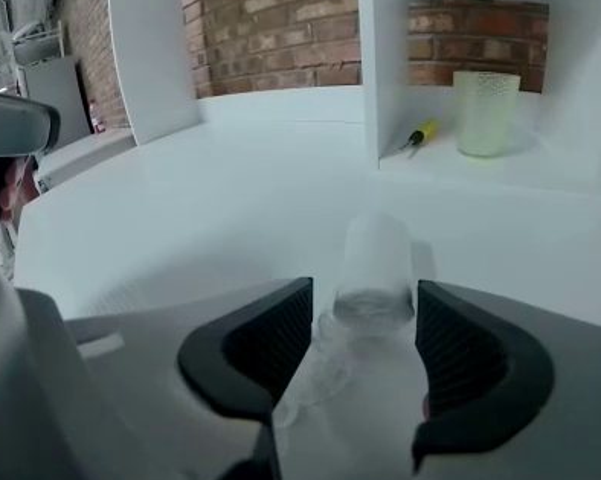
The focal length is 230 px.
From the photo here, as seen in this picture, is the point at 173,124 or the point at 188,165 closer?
the point at 188,165

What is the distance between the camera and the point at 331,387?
108 mm

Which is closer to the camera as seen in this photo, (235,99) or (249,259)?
(249,259)

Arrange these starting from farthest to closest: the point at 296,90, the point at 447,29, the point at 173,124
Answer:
the point at 173,124 > the point at 296,90 > the point at 447,29

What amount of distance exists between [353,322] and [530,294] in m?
0.110

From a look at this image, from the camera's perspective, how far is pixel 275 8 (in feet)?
1.416

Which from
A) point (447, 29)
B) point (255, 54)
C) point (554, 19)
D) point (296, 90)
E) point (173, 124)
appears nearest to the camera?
point (554, 19)

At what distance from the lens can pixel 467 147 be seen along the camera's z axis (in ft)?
0.678

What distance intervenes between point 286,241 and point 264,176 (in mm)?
141

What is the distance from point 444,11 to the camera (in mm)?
250

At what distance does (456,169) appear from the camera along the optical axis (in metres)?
0.202

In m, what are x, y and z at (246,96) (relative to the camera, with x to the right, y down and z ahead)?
(-0.170, -0.380, 0.571)

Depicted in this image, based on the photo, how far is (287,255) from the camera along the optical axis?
18.4cm

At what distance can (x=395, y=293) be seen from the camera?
0.315ft

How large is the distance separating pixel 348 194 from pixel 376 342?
0.494 feet

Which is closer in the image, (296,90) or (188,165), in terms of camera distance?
(188,165)

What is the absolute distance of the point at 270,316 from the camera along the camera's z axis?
0.274 feet

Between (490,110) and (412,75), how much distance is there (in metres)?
0.321

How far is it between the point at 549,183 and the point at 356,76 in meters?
0.480

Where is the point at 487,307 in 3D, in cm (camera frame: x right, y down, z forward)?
(5.7, 2.6, 6.1)

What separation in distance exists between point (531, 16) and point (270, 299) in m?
0.617

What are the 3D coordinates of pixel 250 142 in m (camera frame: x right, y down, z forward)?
(-0.106, -0.188, 0.443)

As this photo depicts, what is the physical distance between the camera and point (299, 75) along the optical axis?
52.8 cm
